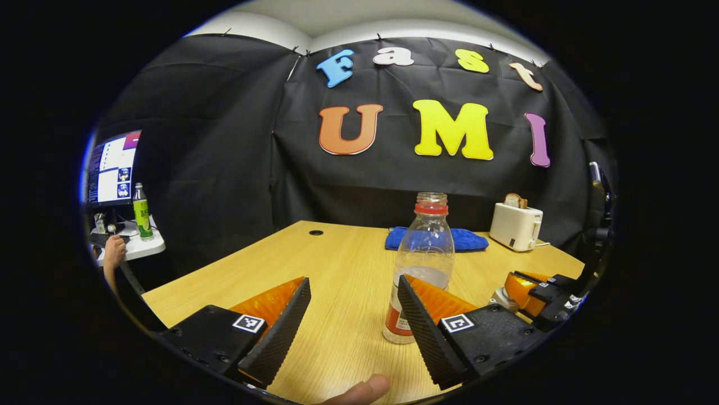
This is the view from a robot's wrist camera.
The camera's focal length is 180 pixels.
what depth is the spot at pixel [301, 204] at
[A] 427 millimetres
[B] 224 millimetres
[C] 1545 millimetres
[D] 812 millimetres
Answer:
[D] 812 millimetres
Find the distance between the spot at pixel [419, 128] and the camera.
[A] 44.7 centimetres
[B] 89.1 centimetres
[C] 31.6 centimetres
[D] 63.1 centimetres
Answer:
[D] 63.1 centimetres
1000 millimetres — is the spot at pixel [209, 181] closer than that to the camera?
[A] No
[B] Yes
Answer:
[B] Yes
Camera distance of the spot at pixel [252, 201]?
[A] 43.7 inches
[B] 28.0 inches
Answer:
[B] 28.0 inches
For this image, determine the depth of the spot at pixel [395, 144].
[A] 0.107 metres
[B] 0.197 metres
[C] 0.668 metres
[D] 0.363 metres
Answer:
[C] 0.668 metres
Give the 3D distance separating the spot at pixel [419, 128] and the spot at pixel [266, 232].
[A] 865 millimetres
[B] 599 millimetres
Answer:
[A] 865 millimetres
